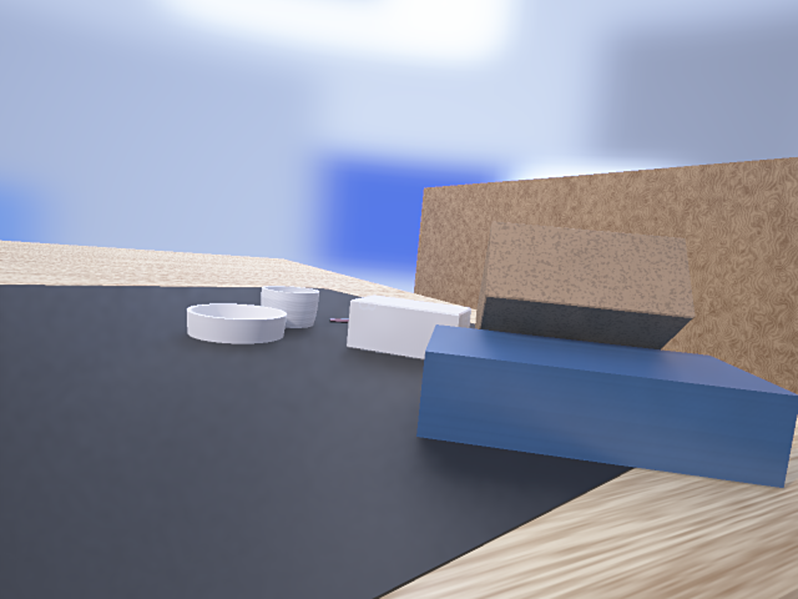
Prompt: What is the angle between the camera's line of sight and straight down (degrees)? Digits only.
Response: 83

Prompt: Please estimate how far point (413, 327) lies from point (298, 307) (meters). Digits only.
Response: 0.088

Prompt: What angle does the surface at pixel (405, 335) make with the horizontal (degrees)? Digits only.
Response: 90

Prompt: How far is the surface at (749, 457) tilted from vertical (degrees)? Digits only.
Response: 0

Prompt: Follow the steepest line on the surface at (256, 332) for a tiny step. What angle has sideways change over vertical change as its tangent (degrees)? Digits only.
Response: 5

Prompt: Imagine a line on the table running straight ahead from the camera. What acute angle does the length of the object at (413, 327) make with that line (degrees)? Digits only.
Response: 72

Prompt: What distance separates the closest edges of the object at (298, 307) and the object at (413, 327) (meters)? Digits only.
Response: 0.042

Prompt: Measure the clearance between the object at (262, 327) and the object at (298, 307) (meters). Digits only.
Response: 0.006

